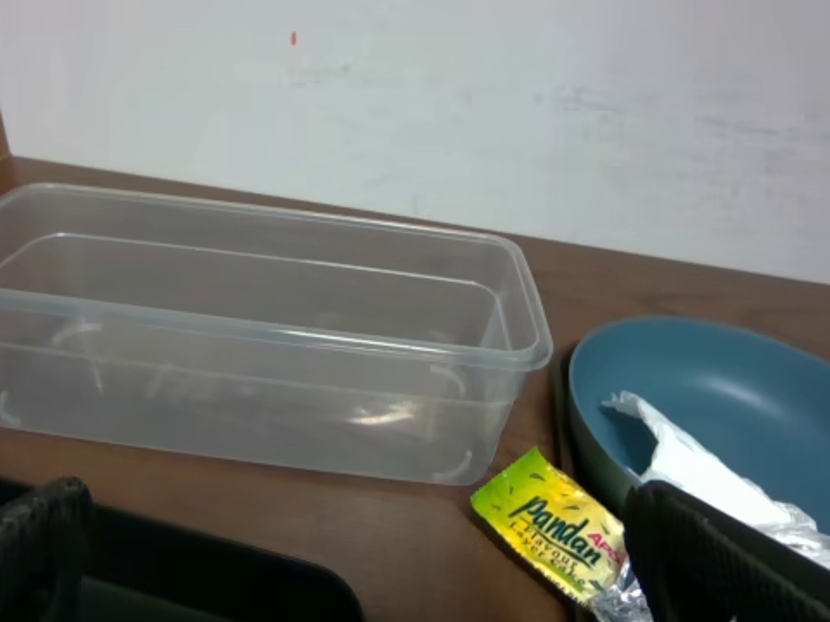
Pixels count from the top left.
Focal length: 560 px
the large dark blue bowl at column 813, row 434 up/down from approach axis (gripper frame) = Down by 6 inches
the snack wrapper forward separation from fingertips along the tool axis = 5 inches
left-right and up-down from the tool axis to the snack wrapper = Right by 3 inches, then down by 5 inches
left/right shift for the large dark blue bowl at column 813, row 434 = Right by 11 inches
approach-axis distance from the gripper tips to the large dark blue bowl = 8 inches
